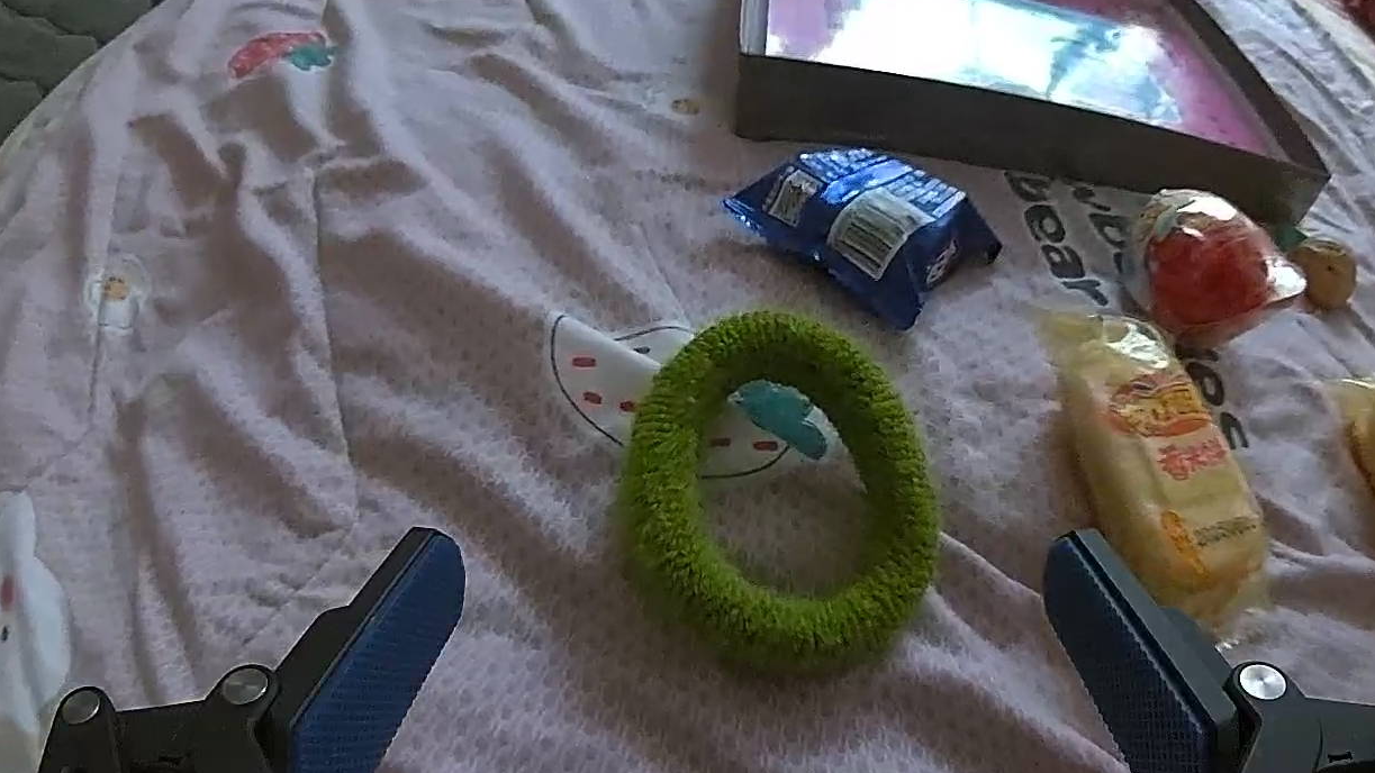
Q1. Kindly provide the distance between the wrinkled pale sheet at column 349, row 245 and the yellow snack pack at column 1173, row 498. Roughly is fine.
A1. ~25 cm.

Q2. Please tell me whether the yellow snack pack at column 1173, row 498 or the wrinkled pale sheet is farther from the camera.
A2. The wrinkled pale sheet.

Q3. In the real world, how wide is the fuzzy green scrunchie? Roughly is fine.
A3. ~8 cm.

